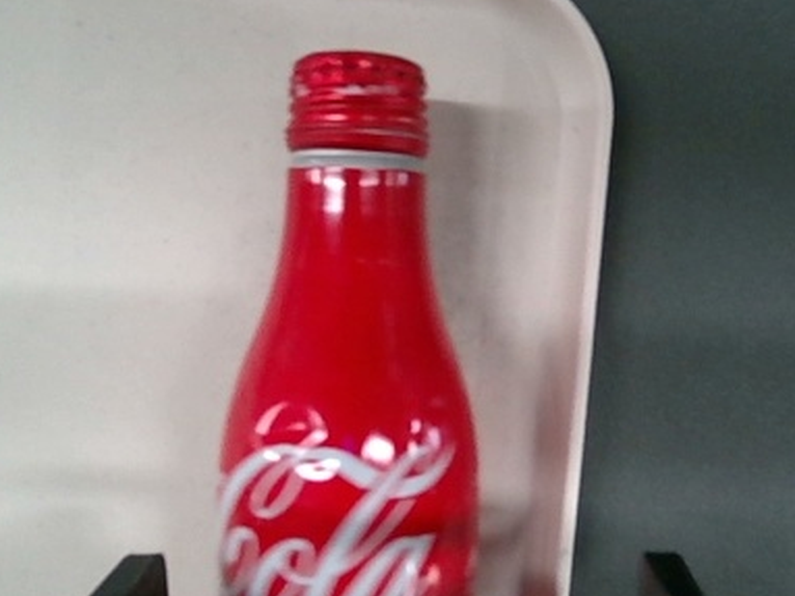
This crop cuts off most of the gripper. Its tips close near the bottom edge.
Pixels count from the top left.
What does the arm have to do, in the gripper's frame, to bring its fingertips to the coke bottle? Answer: Left: 6 mm, then up: 25 mm, then back: 18 mm
